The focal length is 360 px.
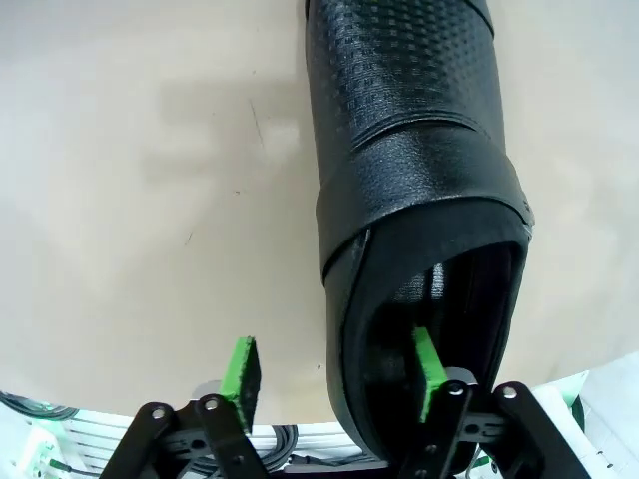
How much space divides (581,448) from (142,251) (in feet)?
1.825

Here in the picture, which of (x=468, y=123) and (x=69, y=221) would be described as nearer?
(x=468, y=123)

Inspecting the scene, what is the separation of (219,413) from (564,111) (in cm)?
22.5

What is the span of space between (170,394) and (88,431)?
342 millimetres

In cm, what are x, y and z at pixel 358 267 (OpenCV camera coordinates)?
(1.0, 0.6, 9.1)

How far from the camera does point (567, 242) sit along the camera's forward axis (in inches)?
7.77

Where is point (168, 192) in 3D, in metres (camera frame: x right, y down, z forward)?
(-0.071, -0.024, 0.160)

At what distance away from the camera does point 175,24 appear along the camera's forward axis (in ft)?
0.435

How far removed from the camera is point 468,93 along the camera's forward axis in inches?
4.17

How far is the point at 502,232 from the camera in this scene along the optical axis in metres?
0.085

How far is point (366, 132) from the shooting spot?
100mm

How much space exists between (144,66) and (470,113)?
0.138 m

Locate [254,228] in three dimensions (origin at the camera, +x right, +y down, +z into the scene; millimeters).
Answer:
(-31, -8, 171)

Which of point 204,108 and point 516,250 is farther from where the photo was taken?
point 204,108

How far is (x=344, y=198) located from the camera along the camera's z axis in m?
0.098

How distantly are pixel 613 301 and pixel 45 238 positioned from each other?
404 mm

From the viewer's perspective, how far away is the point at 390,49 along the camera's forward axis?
10.4 centimetres

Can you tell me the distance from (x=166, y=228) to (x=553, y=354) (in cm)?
28.4

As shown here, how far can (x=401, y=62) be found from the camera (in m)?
0.103

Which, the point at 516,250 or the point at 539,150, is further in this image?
the point at 539,150

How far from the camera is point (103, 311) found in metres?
0.177

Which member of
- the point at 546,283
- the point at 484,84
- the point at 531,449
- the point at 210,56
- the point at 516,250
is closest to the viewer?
the point at 531,449

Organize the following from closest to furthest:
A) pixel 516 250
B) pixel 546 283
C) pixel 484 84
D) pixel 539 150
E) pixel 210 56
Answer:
pixel 516 250 → pixel 484 84 → pixel 210 56 → pixel 539 150 → pixel 546 283
